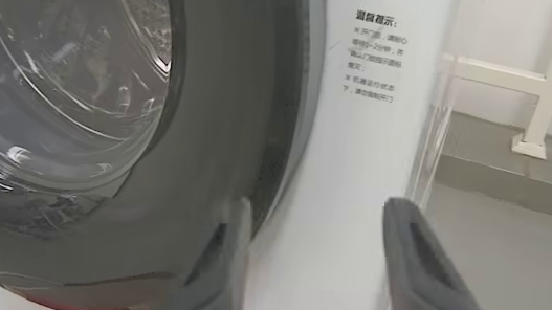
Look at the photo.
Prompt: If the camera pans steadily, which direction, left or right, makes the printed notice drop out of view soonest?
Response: left

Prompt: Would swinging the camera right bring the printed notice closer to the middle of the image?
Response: yes

